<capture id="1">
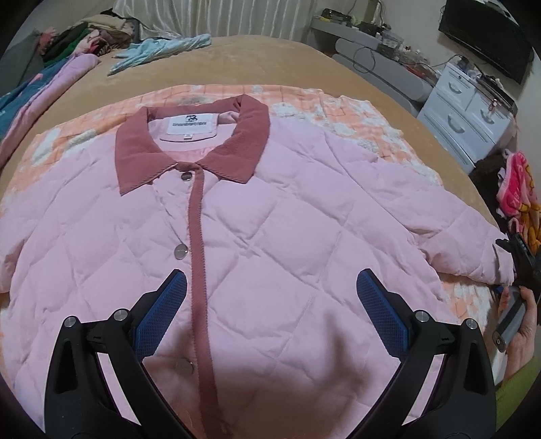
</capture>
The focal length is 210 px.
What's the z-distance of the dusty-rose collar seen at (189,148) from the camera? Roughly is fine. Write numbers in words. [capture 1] Twenty-five centimetres
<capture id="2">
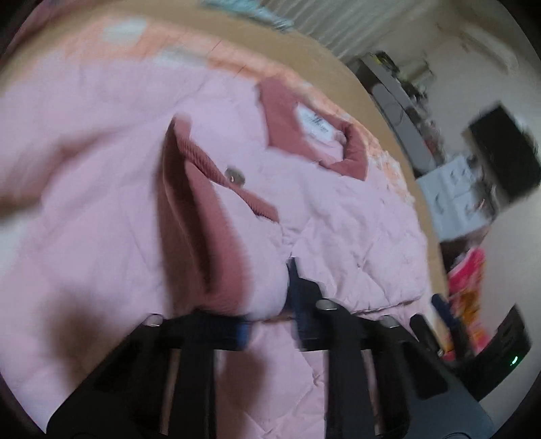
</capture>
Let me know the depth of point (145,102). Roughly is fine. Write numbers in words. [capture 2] Sixteen centimetres
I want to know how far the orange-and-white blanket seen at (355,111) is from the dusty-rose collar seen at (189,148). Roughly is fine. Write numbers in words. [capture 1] Thirty-eight centimetres
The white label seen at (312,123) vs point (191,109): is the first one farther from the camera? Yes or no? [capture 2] Yes
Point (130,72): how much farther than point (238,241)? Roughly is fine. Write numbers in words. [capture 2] Seven centimetres
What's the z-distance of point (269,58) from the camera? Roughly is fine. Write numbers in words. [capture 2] Forty-two centimetres
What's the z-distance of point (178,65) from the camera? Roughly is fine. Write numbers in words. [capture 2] Twenty-four centimetres
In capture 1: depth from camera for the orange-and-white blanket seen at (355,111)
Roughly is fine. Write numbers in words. Forty-two centimetres
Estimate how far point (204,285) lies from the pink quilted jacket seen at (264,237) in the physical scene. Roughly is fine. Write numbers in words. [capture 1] Seven centimetres
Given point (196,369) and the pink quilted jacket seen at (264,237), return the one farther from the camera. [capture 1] The pink quilted jacket seen at (264,237)
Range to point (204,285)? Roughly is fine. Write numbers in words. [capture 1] Sixteen centimetres
